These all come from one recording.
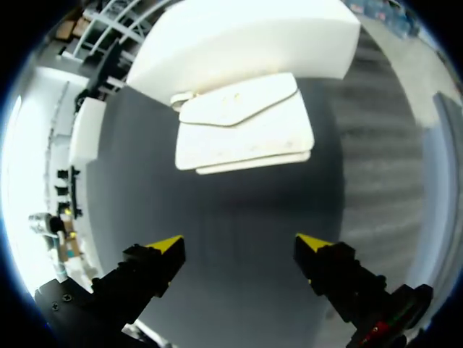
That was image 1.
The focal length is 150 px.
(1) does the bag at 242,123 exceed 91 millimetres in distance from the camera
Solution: Yes
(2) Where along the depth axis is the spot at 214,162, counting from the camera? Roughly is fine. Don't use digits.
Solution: Two hundred millimetres
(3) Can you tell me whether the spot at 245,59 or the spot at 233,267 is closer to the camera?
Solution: The spot at 245,59
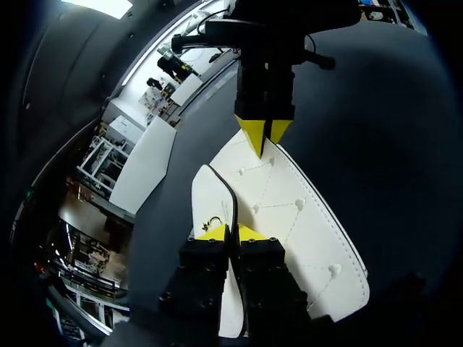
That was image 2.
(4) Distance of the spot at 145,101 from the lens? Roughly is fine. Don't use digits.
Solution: Four thousand six hundred nineteen millimetres
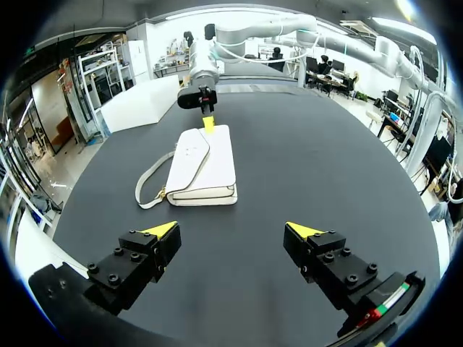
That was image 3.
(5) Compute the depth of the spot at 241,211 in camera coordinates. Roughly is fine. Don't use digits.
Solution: Two hundred eighty-nine millimetres
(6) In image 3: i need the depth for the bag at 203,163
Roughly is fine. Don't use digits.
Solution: Three hundred two millimetres
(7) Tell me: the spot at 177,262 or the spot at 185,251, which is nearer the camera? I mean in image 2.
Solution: The spot at 185,251
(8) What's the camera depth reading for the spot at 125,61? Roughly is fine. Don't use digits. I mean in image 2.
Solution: Two thousand eight hundred ninety-nine millimetres
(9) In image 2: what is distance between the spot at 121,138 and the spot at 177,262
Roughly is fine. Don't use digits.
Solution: Five thousand one hundred ninety-four millimetres
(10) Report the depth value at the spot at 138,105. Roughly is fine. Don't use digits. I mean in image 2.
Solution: Four thousand six hundred fifty-nine millimetres
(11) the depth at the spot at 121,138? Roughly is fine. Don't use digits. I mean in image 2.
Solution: Three thousand nine hundred thirty-two millimetres
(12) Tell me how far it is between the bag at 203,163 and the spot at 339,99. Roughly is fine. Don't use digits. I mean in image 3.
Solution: Four thousand three hundred seven millimetres
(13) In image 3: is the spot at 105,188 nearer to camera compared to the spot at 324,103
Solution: Yes
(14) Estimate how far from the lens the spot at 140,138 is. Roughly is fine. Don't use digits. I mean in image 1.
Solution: Three hundred fifty-nine millimetres
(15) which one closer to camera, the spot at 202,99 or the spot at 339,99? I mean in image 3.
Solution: The spot at 202,99
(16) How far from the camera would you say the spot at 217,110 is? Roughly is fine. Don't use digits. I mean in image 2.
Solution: Four hundred eighty-seven millimetres
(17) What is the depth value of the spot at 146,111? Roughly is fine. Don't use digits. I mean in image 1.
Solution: Three hundred fifty-eight millimetres
